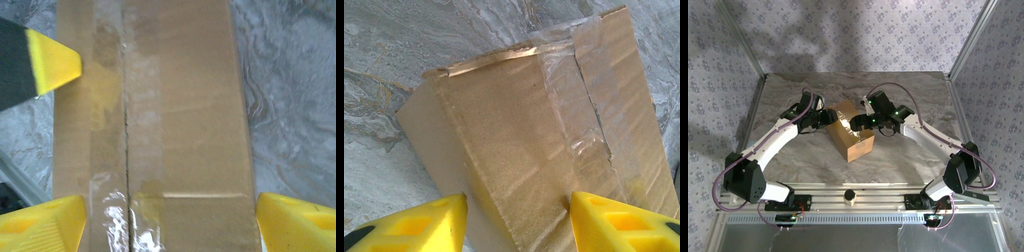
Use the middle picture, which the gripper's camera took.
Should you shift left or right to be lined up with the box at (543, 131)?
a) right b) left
a) right
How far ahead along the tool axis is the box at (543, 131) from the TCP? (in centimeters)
0.8cm
